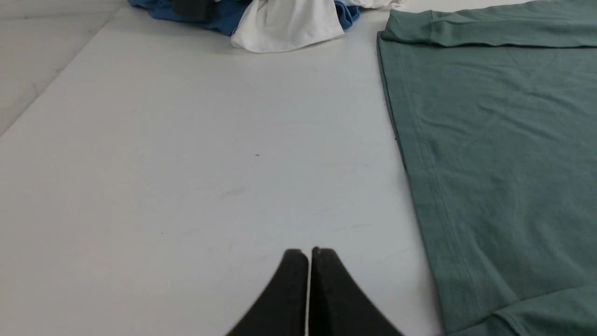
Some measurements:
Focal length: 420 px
Q1. How much distance separates the camera from the hem at (419,154)? Measure in millimeters.
A1. Roughly 356 mm

Q2. Compute the norm of the vector from the spot at (20,16) to the hem at (419,154). Measure in millimeters.
A2. Roughly 743 mm

Q3. Taking 210 mm as the threshold, is the spot at (53,212) beyond it from the camera? Yes or no?
A3. Yes

Q4. What's the z-distance of the spot at (163,133) from the camera? Measure in millimeters.
A4. Roughly 413 mm

Q5. Does the spot at (20,16) sit beyond the 1000 mm mark from the camera? Yes or no?
A5. No

Q6. Which sits further from the lens, the spot at (6,106) or the spot at (227,224)?
A6. The spot at (6,106)

Q7. How far does the spot at (47,231) lie from the point of view of this shot? Measure in millimeters.
A7. Roughly 323 mm

Q8. Estimate depth: the spot at (514,81). Measure in millimeters.
A8. Roughly 426 mm

